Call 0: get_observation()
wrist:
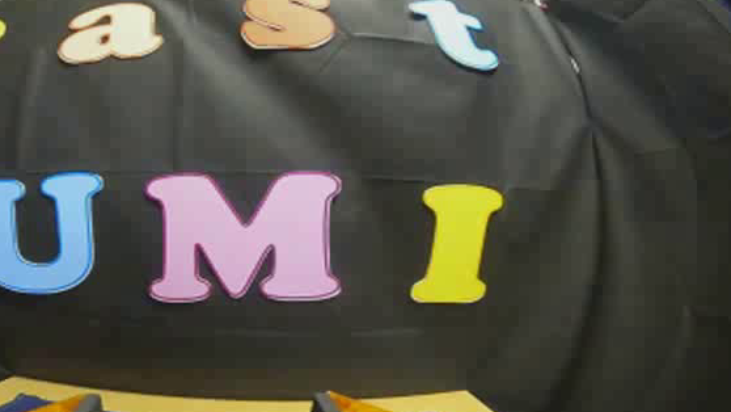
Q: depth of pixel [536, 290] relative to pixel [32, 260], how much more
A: Around 10.1 inches.
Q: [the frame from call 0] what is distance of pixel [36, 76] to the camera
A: Around 24.9 inches.
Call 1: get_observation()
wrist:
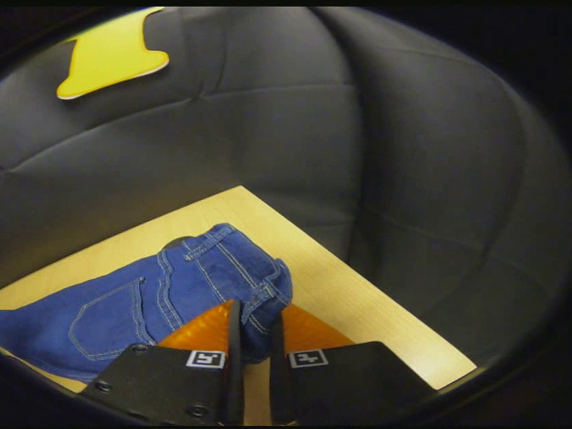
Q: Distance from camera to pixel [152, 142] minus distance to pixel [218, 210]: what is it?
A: Around -2.5 inches.
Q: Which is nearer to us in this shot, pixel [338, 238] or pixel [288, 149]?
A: Pixel [288, 149].
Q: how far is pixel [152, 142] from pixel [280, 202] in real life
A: Around 8.4 inches.
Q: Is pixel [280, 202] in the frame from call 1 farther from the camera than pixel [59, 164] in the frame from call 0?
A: No.
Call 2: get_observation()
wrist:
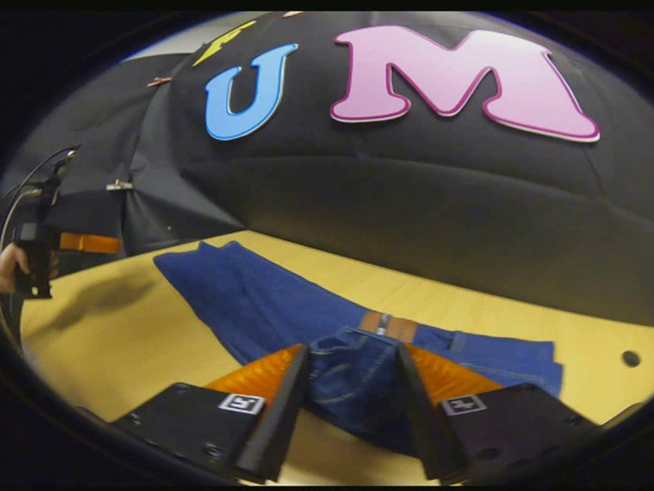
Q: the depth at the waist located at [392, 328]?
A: Around 9.2 inches.
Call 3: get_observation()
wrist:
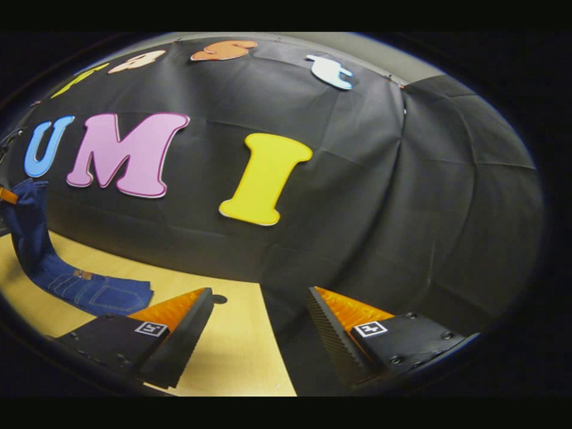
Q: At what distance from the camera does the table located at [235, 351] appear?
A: Around 11.4 inches.
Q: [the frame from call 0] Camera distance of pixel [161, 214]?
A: Around 27.4 inches.
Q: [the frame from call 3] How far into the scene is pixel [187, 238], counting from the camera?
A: Around 18.0 inches.
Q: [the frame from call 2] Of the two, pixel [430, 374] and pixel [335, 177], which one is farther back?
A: Pixel [335, 177].
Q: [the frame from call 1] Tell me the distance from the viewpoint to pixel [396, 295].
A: Around 13.2 inches.
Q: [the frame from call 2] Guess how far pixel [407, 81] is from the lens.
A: Around 9.6 inches.
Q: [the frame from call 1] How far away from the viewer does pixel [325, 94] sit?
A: Around 11.8 inches.
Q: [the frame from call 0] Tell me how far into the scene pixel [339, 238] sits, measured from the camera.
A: Around 30.5 inches.
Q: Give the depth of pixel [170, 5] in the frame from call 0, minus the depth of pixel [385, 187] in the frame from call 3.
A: 8.8 inches.
